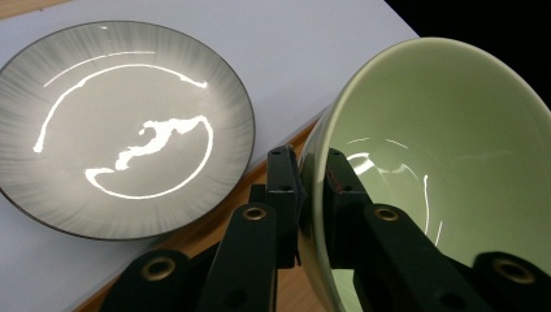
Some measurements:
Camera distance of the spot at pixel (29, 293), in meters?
0.176 m, roughly.
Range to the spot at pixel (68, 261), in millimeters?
Somewhere near 187 mm.
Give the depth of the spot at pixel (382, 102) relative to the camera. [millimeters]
It's about 134 mm away.
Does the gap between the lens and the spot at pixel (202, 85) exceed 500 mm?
No.
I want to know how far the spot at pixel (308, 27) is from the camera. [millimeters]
346 mm, roughly.
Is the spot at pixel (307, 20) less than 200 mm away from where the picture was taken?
No.
